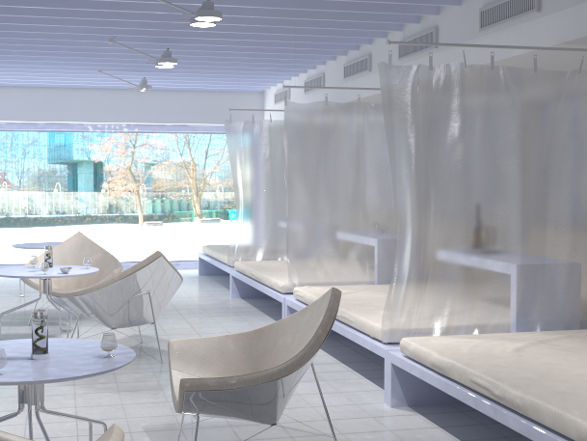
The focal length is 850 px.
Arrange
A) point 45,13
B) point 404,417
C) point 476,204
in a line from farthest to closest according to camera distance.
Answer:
point 45,13 > point 476,204 > point 404,417

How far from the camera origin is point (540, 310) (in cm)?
497

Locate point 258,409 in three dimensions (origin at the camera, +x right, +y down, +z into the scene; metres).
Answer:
(-0.14, 0.76, 3.42)

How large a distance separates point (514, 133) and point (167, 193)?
908 cm

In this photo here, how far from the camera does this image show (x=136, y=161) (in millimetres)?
13159

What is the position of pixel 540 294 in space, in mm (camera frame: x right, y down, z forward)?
(1412, 425, 4977)

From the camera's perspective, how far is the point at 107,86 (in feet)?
36.8

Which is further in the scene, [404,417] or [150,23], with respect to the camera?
[150,23]

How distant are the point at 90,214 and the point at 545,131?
9.28m

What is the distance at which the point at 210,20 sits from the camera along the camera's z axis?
17.8 ft

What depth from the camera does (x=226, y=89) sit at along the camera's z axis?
11655mm

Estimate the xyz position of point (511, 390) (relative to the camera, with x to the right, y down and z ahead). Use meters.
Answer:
(0.87, 0.68, 3.46)

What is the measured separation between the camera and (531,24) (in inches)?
204

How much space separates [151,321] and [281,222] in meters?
3.28

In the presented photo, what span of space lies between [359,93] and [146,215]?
600 cm

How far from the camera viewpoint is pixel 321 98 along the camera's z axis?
925 cm

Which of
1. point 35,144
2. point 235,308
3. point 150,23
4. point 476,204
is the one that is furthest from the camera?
point 35,144

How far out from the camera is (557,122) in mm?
4954

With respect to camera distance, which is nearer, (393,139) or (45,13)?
(393,139)

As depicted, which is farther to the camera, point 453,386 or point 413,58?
point 413,58

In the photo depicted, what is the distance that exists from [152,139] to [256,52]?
535cm

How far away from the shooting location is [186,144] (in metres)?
13.3

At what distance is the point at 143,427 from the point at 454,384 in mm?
1532
